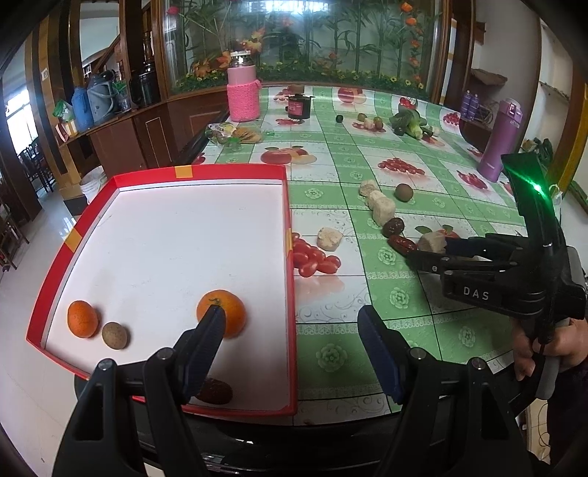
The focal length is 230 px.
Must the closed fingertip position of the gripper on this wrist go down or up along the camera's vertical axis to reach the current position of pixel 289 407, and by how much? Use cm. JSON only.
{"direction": "down", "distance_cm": 6.2}

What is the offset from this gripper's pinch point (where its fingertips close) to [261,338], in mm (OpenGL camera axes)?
(-22, -31, -25)

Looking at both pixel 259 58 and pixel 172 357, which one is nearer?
pixel 172 357

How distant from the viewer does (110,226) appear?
21.7 cm

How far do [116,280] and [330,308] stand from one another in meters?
0.204

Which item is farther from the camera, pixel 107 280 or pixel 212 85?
pixel 212 85

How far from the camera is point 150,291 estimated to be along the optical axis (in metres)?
0.169

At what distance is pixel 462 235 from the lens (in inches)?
9.39

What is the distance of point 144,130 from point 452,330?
5.267 ft

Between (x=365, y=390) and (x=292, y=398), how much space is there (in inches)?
2.28

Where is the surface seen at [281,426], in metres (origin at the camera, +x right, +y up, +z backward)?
(-0.007, -0.117, -0.114)

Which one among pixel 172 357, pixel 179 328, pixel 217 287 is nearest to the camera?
pixel 172 357

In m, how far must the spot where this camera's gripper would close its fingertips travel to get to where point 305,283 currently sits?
0.065

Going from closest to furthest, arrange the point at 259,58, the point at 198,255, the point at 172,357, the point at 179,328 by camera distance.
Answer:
the point at 172,357, the point at 179,328, the point at 198,255, the point at 259,58

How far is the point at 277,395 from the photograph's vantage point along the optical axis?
12.9 cm

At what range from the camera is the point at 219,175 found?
27.2cm

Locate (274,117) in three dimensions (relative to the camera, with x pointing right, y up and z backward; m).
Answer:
(-0.044, 0.328, -0.503)

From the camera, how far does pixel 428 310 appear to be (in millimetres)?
173

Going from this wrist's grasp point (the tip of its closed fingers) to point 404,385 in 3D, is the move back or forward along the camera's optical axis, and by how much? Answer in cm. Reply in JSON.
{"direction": "back", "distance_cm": 7.1}

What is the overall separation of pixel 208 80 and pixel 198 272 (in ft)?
4.572

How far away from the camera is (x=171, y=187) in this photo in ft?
0.890

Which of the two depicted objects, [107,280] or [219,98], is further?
[219,98]

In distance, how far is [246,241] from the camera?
21.6 centimetres

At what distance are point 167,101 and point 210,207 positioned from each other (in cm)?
133.9

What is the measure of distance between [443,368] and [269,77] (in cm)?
148.6

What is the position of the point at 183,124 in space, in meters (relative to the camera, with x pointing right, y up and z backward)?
(-0.697, 0.792, -1.178)

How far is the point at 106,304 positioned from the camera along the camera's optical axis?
153 millimetres
